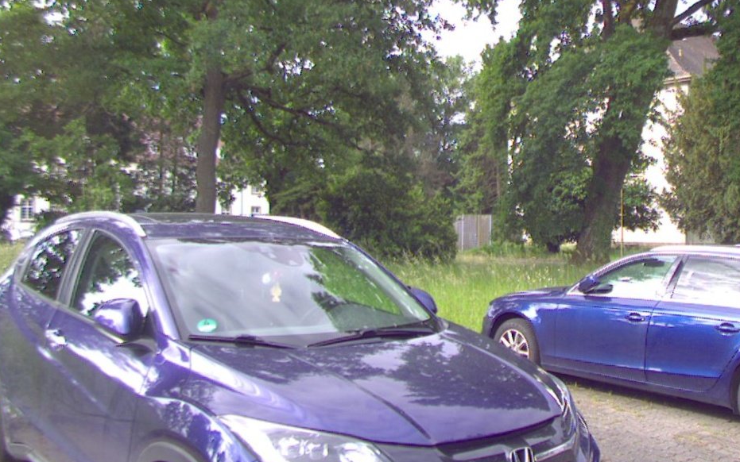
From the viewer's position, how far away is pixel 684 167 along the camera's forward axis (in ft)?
140

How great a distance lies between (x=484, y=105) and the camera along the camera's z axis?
29.8 m

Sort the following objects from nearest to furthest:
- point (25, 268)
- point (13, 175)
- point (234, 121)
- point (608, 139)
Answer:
point (25, 268)
point (608, 139)
point (234, 121)
point (13, 175)

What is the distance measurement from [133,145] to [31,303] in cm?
4278

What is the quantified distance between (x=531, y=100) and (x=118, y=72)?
12.6 m

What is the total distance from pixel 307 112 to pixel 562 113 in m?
10.2

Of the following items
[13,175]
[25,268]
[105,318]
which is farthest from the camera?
[13,175]

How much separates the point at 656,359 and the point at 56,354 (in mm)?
4693

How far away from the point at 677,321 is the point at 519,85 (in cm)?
2281

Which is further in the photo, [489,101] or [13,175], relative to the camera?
[13,175]

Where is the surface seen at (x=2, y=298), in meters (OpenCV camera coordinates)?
(-2.10, 0.37, 4.80)

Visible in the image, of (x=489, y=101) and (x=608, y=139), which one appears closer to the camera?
(x=608, y=139)

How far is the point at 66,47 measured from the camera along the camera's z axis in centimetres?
2129

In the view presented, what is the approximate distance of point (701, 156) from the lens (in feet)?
130

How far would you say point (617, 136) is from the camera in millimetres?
25006

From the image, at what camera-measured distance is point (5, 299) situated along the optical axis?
4729mm

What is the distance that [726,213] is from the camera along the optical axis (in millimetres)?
39373

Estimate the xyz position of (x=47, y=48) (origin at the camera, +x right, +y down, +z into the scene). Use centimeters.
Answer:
(-817, -453, 2129)

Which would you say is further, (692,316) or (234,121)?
(234,121)

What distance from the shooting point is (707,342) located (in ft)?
20.0

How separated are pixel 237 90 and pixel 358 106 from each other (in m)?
4.36

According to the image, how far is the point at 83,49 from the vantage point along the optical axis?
2143cm

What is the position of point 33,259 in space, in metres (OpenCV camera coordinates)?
(-1.97, 0.16, 4.92)
